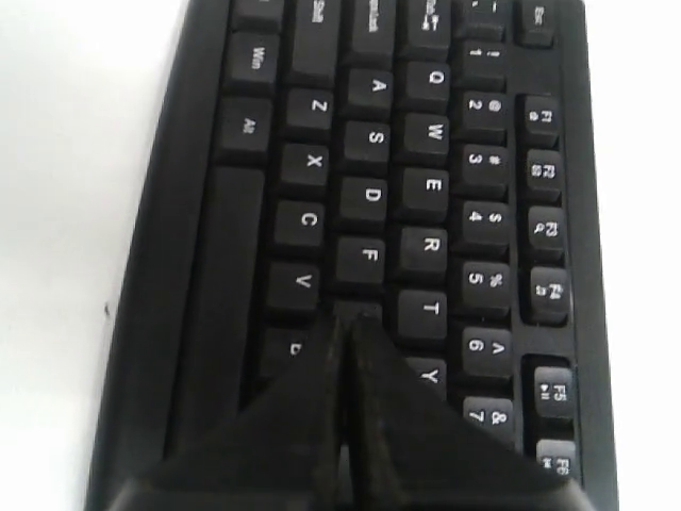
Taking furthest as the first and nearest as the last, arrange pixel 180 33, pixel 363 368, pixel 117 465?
pixel 180 33 → pixel 117 465 → pixel 363 368

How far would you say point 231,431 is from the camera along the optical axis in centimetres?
6.9

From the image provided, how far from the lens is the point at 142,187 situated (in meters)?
0.177

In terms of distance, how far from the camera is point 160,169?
0.167 m

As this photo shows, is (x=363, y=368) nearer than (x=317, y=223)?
Yes

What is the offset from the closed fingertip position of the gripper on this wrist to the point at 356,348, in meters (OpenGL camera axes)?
(0.002, 0.012, 0.022)

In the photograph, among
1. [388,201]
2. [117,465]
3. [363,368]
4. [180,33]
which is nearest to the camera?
[363,368]

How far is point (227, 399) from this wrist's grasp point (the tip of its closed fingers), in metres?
0.042

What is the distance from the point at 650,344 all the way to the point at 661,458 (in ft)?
0.120

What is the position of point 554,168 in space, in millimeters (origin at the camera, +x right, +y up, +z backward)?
(69, 21, -170)

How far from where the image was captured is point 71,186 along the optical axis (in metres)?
0.175

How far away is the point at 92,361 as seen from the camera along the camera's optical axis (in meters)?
0.163

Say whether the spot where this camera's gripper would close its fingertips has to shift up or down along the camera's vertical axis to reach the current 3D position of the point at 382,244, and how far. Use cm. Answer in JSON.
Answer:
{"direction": "up", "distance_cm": 3.1}

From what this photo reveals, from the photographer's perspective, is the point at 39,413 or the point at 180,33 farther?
the point at 180,33

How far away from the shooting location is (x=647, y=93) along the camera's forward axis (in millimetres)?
206

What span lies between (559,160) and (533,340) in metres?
0.059

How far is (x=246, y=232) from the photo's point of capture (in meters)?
0.157

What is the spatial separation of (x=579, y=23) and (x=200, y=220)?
5.91 inches

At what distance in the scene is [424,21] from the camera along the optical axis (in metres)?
0.181

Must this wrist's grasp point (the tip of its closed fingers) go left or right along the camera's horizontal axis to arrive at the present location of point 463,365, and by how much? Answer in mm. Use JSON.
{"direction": "right", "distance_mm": 34}

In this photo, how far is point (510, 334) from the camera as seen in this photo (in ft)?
0.505

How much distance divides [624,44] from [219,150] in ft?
0.542

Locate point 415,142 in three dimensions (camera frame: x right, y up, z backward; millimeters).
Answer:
(24, 30, -169)

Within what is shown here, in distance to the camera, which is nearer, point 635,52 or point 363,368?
point 363,368

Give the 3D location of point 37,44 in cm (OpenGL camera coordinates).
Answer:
(-10.6, 6.7, -18.7)

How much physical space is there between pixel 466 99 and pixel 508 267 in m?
0.057
